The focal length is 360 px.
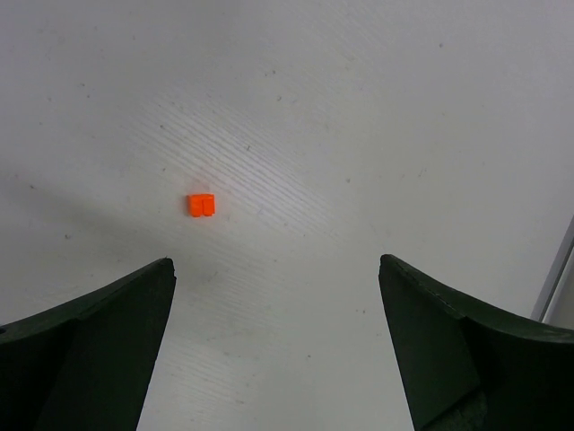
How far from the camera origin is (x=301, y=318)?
0.934ft

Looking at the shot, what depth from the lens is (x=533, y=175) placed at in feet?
1.248

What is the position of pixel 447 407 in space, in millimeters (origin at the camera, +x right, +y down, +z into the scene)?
(39, 46, 86)

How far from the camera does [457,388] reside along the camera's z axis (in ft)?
0.265

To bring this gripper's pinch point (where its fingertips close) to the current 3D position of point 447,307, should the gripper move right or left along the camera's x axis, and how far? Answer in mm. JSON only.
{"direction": "right", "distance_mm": 45}

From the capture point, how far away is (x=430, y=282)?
10.9 centimetres

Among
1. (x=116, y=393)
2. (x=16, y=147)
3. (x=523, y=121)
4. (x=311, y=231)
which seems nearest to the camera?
(x=116, y=393)

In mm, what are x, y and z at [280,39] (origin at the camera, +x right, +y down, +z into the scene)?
(-6, -130, 258)

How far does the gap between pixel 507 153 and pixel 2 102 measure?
0.420 metres

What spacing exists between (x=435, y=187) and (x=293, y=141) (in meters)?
0.147

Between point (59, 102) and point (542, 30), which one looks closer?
point (59, 102)

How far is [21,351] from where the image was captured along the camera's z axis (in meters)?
0.064

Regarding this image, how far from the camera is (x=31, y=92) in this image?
0.669ft

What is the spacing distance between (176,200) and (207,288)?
0.217 ft

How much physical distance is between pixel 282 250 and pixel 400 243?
11.3 centimetres

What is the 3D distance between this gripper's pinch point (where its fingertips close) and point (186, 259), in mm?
118

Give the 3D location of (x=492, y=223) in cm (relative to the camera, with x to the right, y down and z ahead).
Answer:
(21.0, 0.5, 36.1)

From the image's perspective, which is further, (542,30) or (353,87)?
(542,30)

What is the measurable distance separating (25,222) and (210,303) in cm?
12.5

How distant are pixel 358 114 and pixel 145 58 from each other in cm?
16.2

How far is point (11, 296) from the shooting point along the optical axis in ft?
0.685

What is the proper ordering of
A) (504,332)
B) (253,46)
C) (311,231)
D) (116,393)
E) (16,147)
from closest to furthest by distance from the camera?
(504,332)
(116,393)
(16,147)
(253,46)
(311,231)

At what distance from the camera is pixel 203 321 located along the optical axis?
0.834 ft

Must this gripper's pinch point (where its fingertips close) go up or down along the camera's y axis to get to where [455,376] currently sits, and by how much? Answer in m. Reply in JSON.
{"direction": "down", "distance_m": 0.018}

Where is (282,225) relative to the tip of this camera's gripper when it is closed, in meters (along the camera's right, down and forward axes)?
(0.001, -0.013, 0.122)

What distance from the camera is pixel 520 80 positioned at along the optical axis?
0.361 metres

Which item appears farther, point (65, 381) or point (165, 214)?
point (165, 214)
